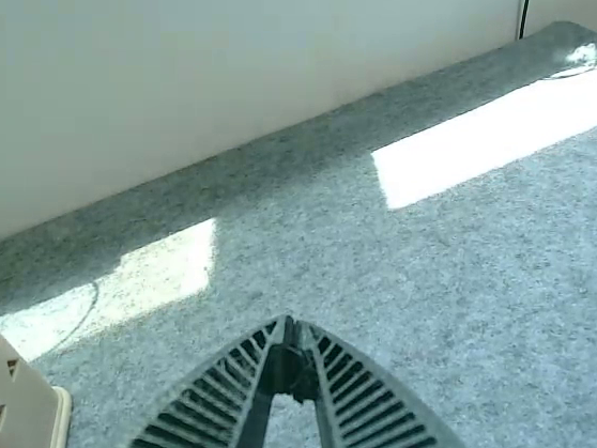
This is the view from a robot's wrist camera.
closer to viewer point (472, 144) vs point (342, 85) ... Point (472, 144).
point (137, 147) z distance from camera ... 44.5 cm.
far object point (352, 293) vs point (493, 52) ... Point (493, 52).
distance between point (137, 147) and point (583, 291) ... 37.0 cm.
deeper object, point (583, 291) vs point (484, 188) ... Point (484, 188).
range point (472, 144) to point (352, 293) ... 17.6 cm.
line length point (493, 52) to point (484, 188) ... 25.0 cm.
